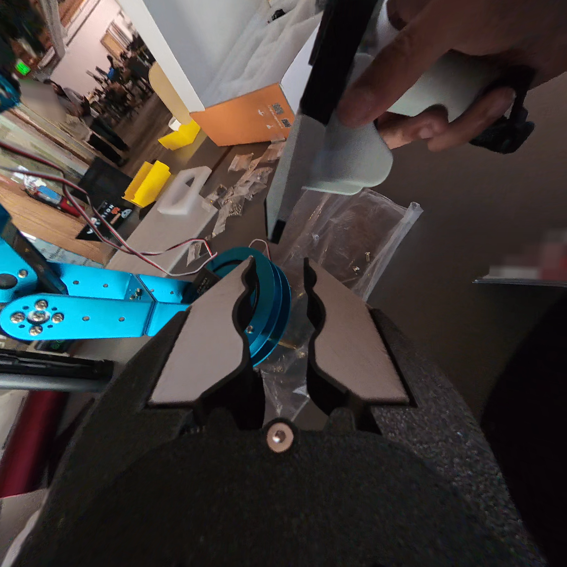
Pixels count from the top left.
i need the depth for the red cylinder seen at column 27, row 445
A. 407 mm
B. 737 mm
=> A
what depth is the bag seen at column 346, row 239 at
A. 177 mm
B. 406 mm
C. 268 mm
D. 614 mm
=> C
depth of the orange-and-white box seen at column 245, row 122
A. 430 mm
B. 1401 mm
C. 945 mm
D. 638 mm
=> A
closest to cam between the point at column 387, row 313 and the point at column 452, row 329?
A. the point at column 452, row 329
B. the point at column 387, row 313
=> A
